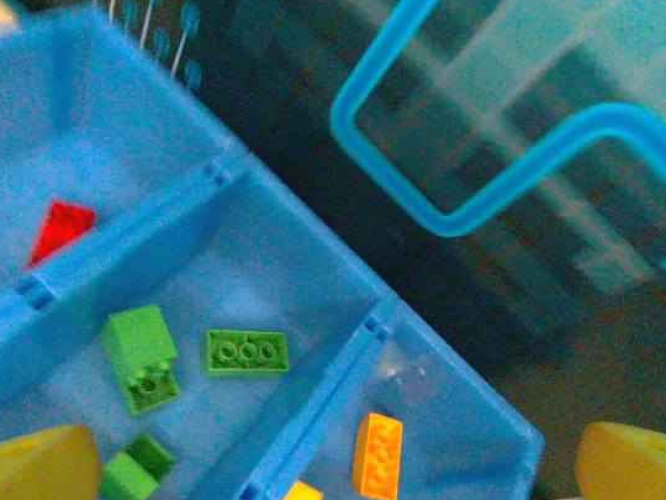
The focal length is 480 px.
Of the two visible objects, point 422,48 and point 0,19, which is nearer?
point 422,48

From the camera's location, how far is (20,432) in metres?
0.29

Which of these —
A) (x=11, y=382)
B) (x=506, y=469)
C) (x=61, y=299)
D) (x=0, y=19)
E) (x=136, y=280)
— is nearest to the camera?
(x=61, y=299)

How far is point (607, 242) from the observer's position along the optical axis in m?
0.30

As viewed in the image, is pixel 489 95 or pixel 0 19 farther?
pixel 0 19

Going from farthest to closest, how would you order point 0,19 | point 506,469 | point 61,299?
point 0,19
point 506,469
point 61,299

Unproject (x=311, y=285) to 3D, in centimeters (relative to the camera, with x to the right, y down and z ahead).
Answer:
(-1.7, 2.8, 37.7)

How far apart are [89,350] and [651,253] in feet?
1.22

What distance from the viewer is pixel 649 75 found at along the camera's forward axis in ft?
0.79

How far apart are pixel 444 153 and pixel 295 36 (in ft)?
0.42

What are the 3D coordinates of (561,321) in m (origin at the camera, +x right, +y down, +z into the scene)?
(0.163, 0.051, 0.342)

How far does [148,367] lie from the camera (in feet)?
0.99

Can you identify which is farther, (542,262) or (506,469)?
(506,469)

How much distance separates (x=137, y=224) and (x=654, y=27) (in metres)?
0.29

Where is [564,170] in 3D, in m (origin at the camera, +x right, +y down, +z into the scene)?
(0.137, -0.047, 0.288)

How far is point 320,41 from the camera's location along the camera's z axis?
326 mm

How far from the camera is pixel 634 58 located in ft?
0.79

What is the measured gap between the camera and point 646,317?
30.7 cm

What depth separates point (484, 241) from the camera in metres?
0.34

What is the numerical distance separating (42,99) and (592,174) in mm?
379

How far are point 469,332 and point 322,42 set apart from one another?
0.808ft

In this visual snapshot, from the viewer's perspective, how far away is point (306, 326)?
0.41m

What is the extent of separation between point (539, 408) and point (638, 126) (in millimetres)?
241
